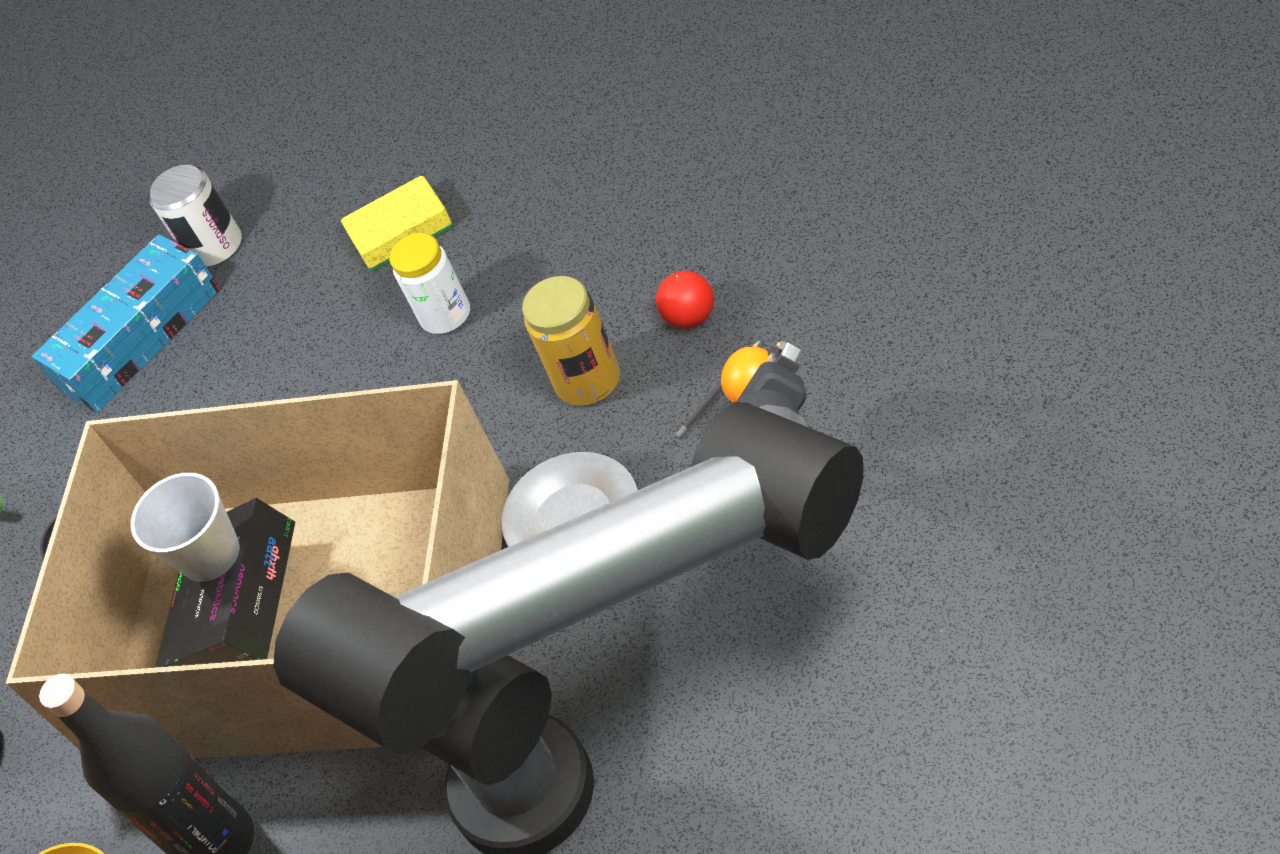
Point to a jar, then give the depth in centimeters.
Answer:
(429, 283), 186.4 centimeters

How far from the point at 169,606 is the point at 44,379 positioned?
0.418 metres

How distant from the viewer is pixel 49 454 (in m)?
1.970

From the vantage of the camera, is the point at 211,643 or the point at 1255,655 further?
the point at 211,643

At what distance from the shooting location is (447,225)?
202.7 centimetres

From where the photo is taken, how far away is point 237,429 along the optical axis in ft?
5.682

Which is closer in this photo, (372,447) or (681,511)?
(681,511)

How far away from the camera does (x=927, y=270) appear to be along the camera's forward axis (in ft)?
5.972

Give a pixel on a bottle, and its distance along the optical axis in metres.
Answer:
[149, 776], 1.447 metres

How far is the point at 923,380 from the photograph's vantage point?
1.735 meters

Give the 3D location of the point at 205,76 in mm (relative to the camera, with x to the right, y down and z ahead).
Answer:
(-593, -478, 2331)

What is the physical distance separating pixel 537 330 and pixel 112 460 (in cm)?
46.6

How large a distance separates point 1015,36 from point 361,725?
119.5 centimetres

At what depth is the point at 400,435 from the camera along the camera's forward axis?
5.660 feet

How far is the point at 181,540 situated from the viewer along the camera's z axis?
1.703 m

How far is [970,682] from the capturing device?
1523 mm

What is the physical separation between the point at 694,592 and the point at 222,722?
462 millimetres

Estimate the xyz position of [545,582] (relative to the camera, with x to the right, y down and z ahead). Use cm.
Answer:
(-7.3, 12.0, 132.0)

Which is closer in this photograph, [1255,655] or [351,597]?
[351,597]
